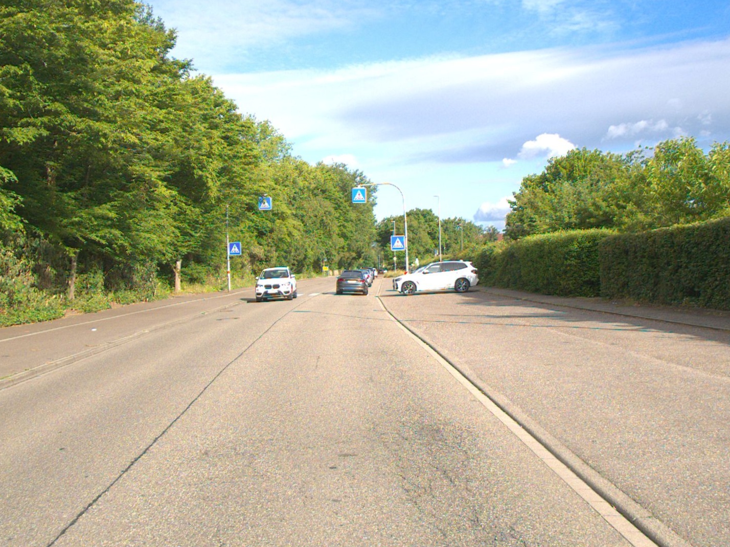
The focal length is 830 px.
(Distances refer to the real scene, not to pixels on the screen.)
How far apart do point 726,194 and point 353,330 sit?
11.4m

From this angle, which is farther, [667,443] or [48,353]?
[48,353]

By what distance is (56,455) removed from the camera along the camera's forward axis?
267 inches

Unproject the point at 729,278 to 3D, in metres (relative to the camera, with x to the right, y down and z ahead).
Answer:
(8.30, 0.10, 19.10)

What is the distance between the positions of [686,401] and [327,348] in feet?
24.7

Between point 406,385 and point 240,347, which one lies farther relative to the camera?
point 240,347

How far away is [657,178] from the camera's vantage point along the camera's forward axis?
24017mm

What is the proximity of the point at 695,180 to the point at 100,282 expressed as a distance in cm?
2236

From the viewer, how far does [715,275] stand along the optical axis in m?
19.6

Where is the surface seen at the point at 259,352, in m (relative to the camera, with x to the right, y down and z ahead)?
(-1.85, 1.33, 14.49)

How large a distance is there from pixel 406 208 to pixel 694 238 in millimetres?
27687

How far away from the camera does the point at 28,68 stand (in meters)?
20.8

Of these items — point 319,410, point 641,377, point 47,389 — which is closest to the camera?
point 319,410

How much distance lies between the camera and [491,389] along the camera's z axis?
9.96 metres

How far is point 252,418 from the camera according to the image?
8135 mm

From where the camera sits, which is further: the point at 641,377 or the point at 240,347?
the point at 240,347

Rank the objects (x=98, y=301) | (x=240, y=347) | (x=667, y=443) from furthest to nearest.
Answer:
(x=98, y=301)
(x=240, y=347)
(x=667, y=443)

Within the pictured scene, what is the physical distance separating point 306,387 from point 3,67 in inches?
633

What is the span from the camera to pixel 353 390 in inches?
390

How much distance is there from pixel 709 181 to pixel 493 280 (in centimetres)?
2713

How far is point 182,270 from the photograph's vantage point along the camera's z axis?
5326 centimetres

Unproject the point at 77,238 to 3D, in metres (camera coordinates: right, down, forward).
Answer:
(-11.14, -1.30, 31.65)

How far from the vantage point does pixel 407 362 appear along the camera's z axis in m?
12.6
